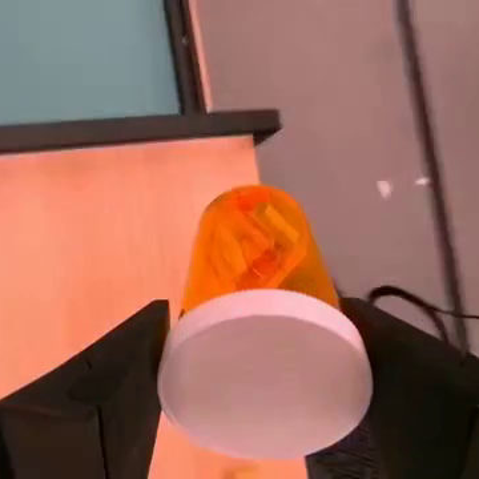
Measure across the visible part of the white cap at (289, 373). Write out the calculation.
Real size ≈ 4.1 cm
Edges: (160, 373), (370, 373)
Apparent size = 370 − 160 = 210 px
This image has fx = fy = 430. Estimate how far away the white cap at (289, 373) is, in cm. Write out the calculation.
Distance = focal length × real size ÷ apparent size = 430 × 4.1 ÷ 210 = 8.4 cm
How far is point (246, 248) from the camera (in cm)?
10.8
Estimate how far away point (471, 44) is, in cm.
170.7
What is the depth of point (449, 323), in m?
1.547
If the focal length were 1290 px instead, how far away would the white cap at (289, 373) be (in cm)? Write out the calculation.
Distance = focal length × real size ÷ apparent size = 1290 × 4.1 ÷ 210 = 25.2 cm
